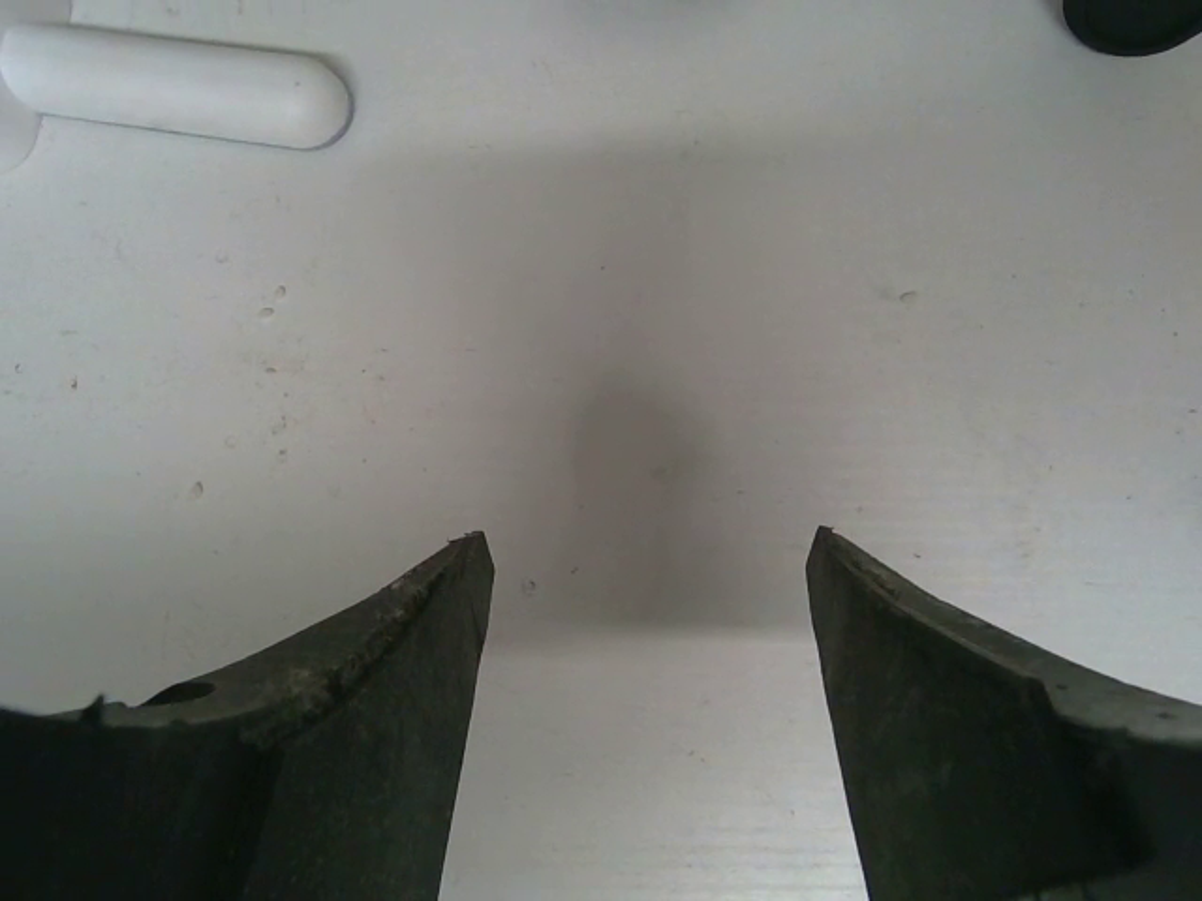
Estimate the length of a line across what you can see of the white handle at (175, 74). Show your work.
Physical size: about 2.5 cm
Opposite edges: (168, 130), (180, 42)
Apparent size = sqrt((180 - 168)^2 + (130 - 42)^2) = 89 px
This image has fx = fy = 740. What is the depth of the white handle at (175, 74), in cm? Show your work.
Depth = focal length * physical size / apparent size = 740 * 2.5 / 89 = 20.8 cm
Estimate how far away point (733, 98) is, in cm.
20.4
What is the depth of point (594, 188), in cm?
20.5
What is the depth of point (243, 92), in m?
0.204
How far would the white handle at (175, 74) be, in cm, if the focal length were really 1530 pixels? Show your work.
Depth = focal length * physical size / apparent size = 1530 * 2.5 / 89 = 43.0 cm
